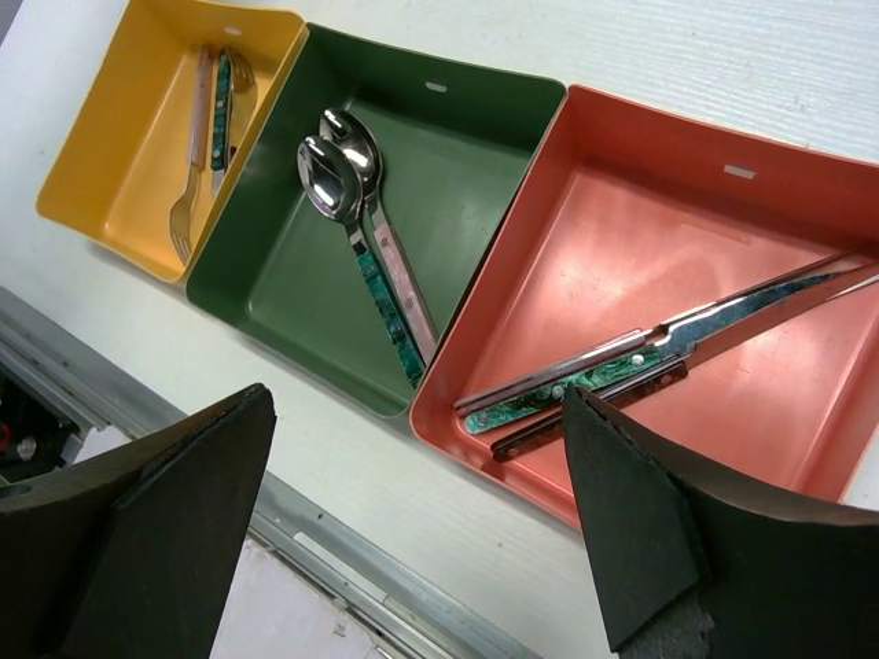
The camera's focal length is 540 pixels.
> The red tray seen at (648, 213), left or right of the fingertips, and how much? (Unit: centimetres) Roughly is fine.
right: 13 cm
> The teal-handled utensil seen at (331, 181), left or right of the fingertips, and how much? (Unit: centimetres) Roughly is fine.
left: 7 cm
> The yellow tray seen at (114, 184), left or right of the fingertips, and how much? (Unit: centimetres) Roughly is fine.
left: 28 cm
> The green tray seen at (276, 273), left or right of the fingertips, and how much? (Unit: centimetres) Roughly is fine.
left: 12 cm
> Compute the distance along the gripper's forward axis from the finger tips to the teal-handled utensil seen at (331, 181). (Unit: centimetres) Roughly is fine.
23 cm
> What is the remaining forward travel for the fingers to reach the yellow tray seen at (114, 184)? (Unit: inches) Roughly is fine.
12 in
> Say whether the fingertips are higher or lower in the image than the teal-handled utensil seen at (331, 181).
lower
